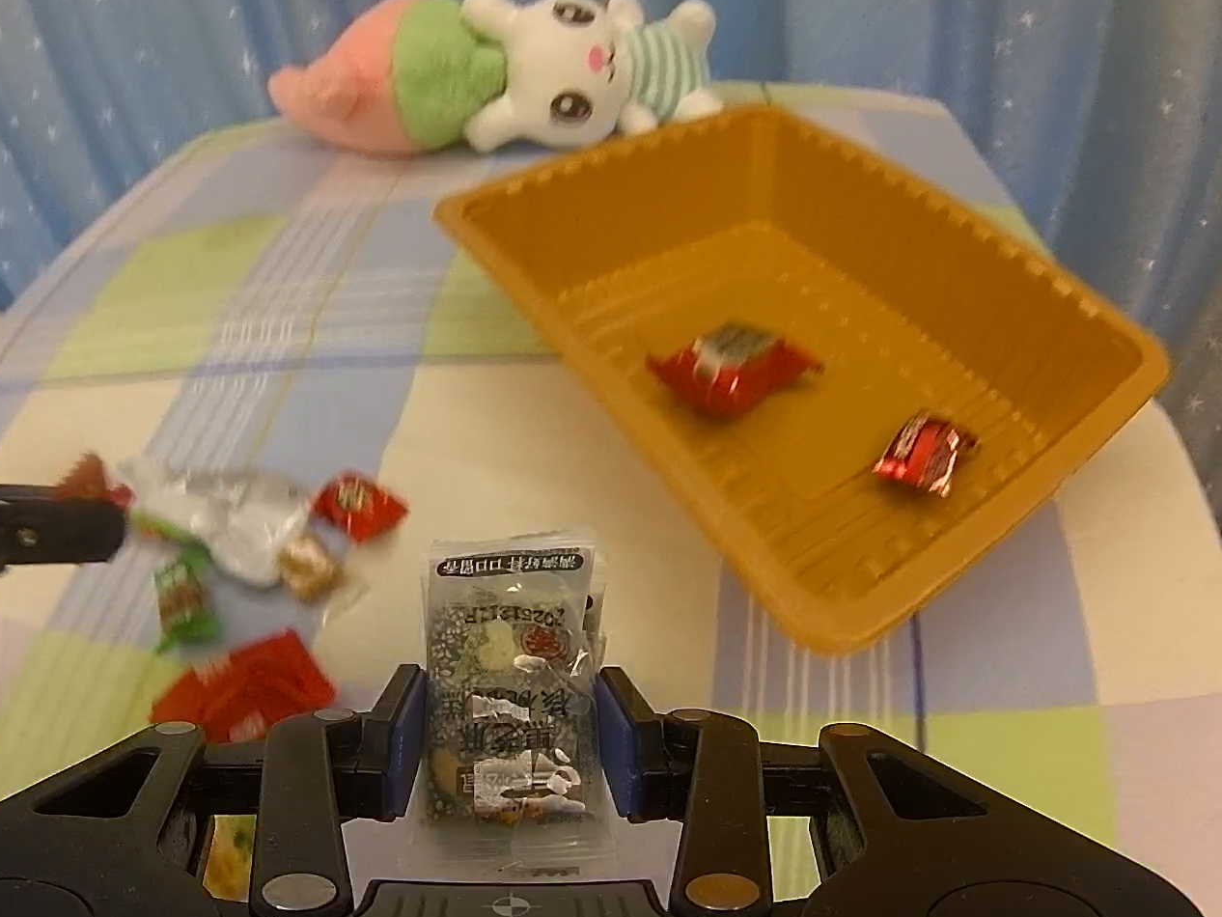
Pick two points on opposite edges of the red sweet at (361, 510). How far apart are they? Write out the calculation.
Real span ≈ 3.3 cm
Edges: (324, 486), (391, 529)
Span in the image = √((391 − 324)² + (529 − 486)²) = 80 px
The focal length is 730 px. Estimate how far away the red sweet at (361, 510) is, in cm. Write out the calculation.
Distance = focal length × real span / span in the image = 730 × 3.3 / 80 = 30.1 cm
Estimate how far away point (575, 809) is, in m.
0.13
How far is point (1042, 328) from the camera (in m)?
0.24
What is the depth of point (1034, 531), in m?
0.24
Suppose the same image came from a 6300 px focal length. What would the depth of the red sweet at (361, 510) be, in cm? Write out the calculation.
Distance = focal length × real span / span in the image = 6300 × 3.3 / 80 = 259.9 cm
